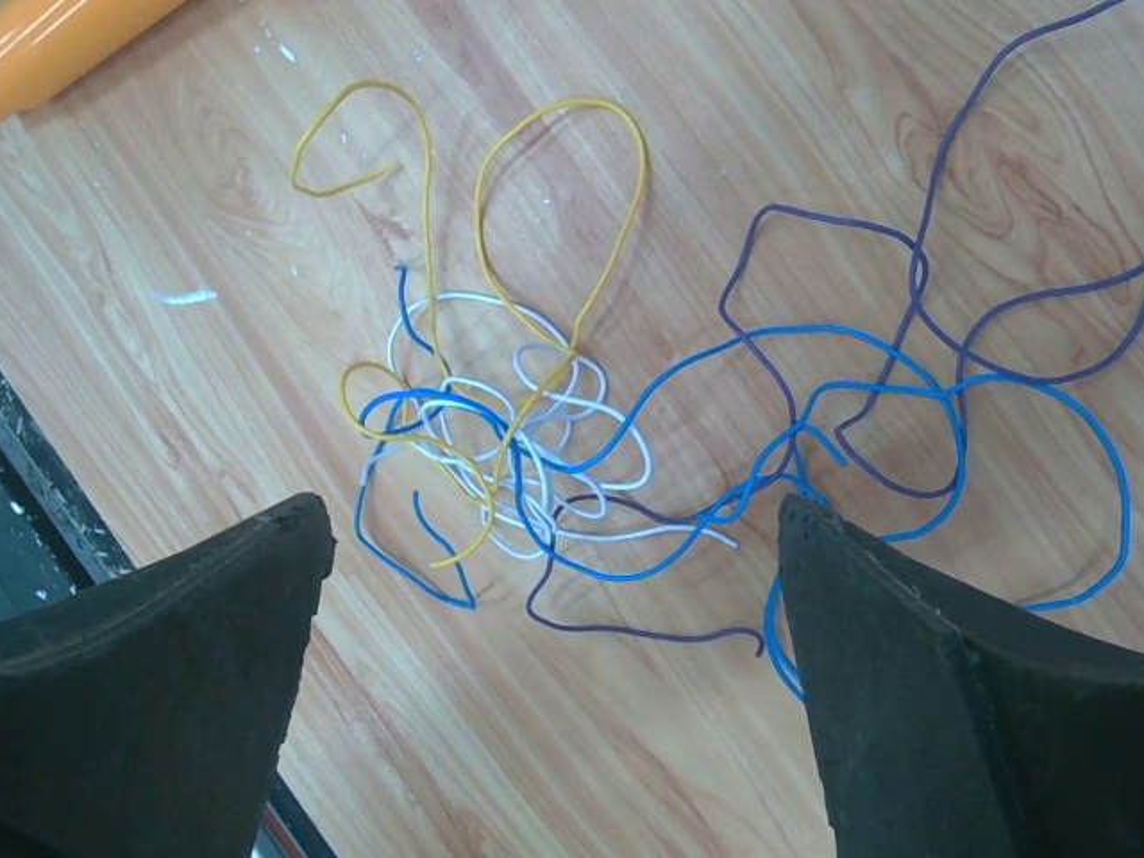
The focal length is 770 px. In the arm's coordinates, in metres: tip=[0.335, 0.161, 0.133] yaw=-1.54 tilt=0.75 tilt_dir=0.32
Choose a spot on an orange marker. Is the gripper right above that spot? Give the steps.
Orange marker: at (43, 40)
Going straight down, the gripper lands at: (653, 420)
Gap right in the picture ≈ -0.223 m
Gap up in the picture ≈ 0.138 m
Picture right, in the arm's axes = (cos(yaw), sin(yaw)) = (cos(-1.54), sin(-1.54)) = (0.031, -1.000)
Picture up, in the arm's axes = (-sin(yaw), cos(yaw)) = (1.000, 0.031)
Move = gap right × picture right + gap up × picture up = -0.223 × (0.031, -1.000) + 0.138 × (1.000, 0.031) = (0.131, 0.227) m
New position = tip + move = (0.335, 0.161) + (0.131, 0.227) = (0.466, 0.388) m
Distance to move = √(0.131² + 0.227²) = 0.262 m
Lined up (within 0.02 m)? 0.262 ≥ 0.02, so no
